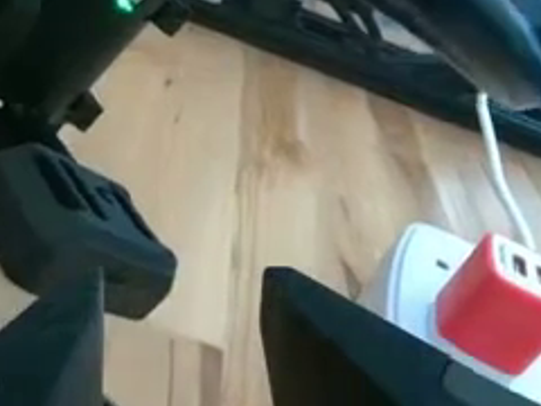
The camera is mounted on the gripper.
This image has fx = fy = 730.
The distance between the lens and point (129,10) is 0.19 metres.
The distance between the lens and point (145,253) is 0.18 metres.
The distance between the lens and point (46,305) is 0.09 metres.
